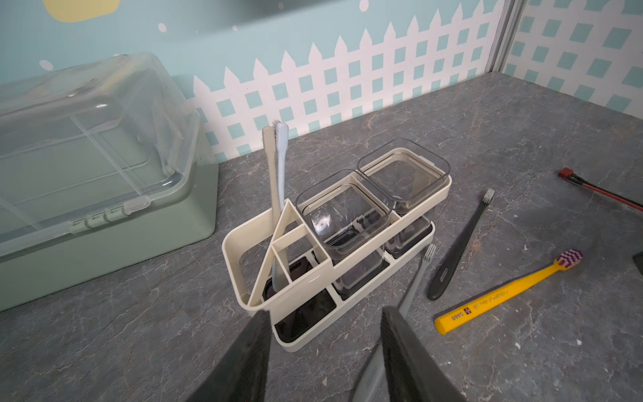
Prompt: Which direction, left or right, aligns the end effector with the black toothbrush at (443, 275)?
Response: right

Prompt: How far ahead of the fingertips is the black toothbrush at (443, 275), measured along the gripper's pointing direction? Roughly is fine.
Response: 0.13 meters

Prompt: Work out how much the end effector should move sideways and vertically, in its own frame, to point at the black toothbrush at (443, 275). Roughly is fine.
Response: 0.14 meters to the right / 0.11 meters down

